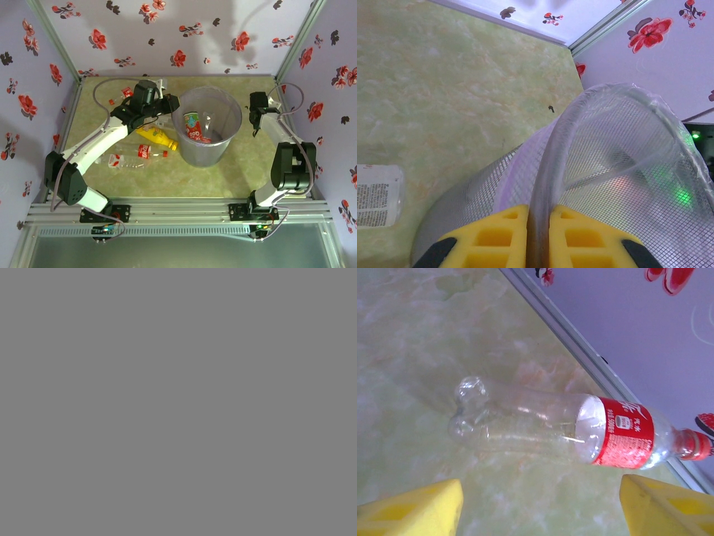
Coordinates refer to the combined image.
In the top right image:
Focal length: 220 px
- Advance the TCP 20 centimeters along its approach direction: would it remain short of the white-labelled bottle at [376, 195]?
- no
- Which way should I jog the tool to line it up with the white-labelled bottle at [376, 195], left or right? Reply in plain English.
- I'd say left.
